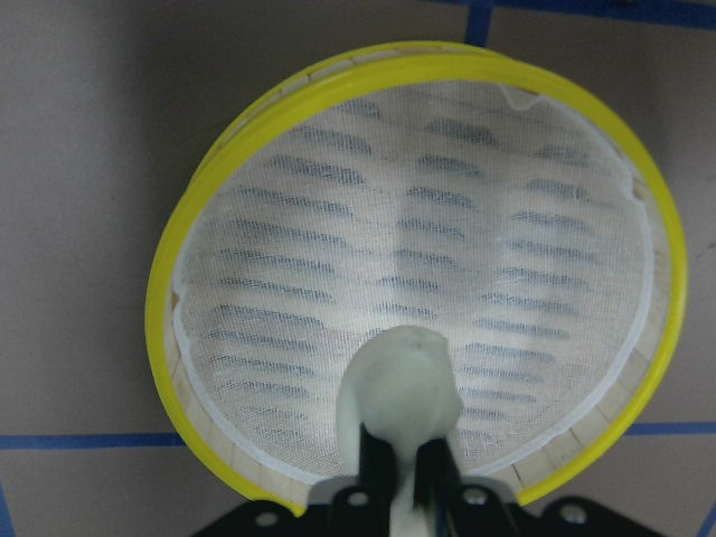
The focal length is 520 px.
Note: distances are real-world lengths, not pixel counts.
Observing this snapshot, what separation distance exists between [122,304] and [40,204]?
0.06 meters

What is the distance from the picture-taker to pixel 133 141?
0.730ft

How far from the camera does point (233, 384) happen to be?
0.24 meters

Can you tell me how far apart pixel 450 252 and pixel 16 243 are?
0.20m

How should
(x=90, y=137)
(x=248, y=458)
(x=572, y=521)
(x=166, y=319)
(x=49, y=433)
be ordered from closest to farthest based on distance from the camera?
(x=572, y=521)
(x=166, y=319)
(x=90, y=137)
(x=248, y=458)
(x=49, y=433)

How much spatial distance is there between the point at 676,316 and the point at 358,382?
0.15 m

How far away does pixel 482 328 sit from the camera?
253 mm

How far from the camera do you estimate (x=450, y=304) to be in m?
0.25

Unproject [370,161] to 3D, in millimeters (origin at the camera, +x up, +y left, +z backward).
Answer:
(44, -3, -217)

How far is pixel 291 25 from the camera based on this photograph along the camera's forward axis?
21.0 centimetres

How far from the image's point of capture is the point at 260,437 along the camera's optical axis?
0.822 ft

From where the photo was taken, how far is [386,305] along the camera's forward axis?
24.4cm

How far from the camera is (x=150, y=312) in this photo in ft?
0.62

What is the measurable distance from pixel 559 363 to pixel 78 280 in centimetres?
23.6

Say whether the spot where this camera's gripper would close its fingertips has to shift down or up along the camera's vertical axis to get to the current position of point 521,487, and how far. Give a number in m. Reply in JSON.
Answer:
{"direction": "down", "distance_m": 0.048}

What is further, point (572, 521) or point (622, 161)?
point (622, 161)

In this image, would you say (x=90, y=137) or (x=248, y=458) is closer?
(x=90, y=137)

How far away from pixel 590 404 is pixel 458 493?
0.533ft

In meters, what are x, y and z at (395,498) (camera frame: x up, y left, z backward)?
(-0.062, -0.009, -0.138)

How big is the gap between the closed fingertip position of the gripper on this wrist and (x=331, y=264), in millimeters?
98

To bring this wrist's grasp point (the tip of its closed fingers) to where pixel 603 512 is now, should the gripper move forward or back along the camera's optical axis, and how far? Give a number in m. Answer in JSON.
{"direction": "back", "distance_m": 0.054}

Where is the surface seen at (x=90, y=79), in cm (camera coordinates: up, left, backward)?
(7.7, 11.1, -21.0)

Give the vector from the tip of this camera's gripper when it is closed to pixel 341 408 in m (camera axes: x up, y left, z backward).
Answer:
(0.012, 0.019, -0.010)

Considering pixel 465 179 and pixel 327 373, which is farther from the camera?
pixel 327 373

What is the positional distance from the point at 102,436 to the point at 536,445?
234 millimetres

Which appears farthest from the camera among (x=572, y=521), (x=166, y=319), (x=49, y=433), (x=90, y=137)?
(x=49, y=433)

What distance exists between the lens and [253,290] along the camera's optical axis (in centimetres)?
23.3
